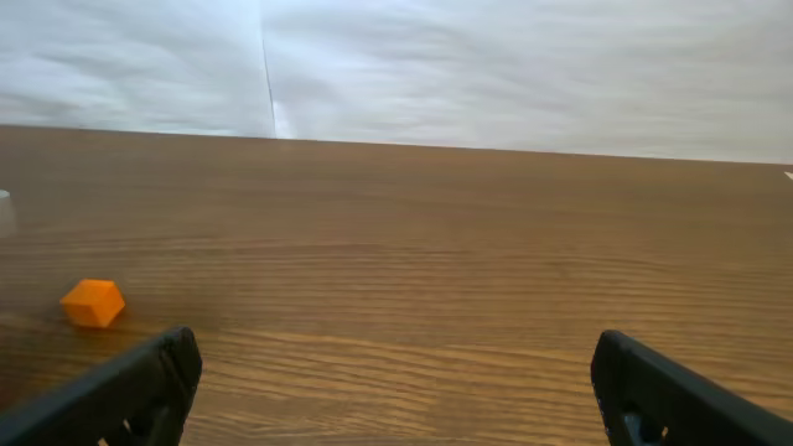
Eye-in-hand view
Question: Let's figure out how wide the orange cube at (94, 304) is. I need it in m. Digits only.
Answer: 0.043

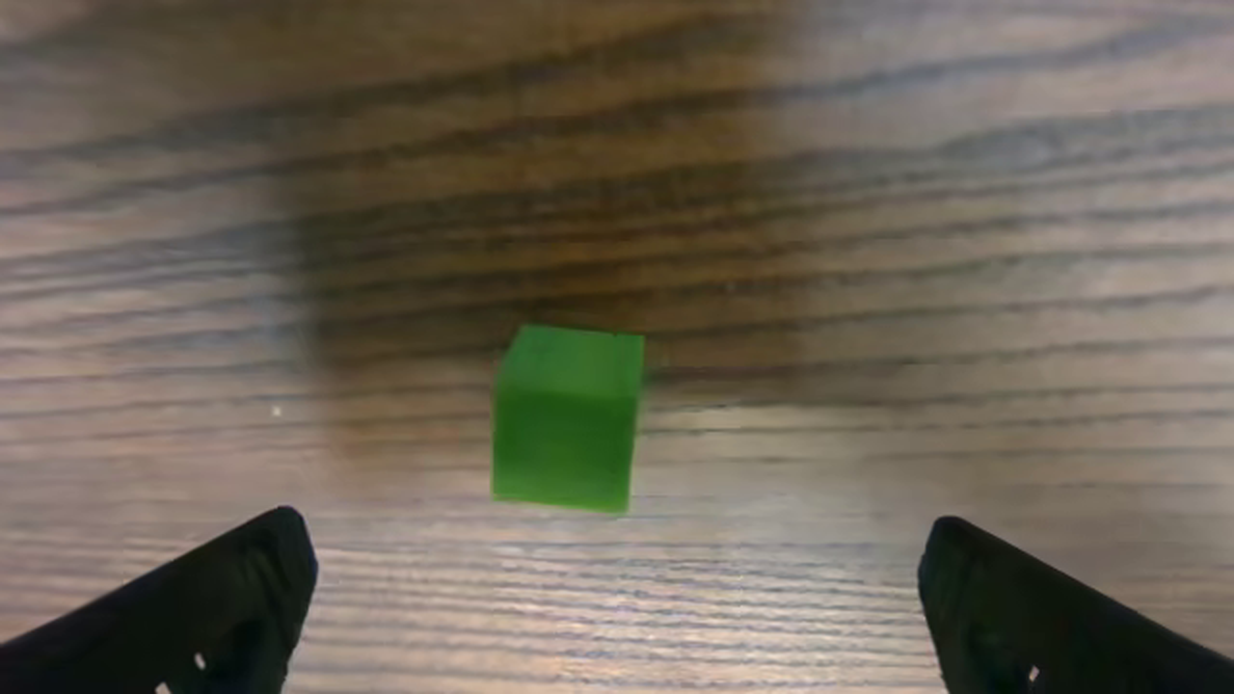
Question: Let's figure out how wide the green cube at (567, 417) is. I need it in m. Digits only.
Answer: 0.025

